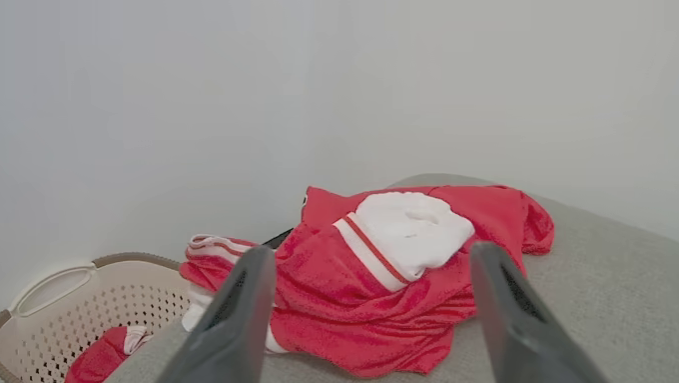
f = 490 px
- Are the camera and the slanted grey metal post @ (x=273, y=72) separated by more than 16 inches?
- Not found.
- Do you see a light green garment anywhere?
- Nope.
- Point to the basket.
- (x=78, y=320)
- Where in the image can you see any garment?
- (x=379, y=289)
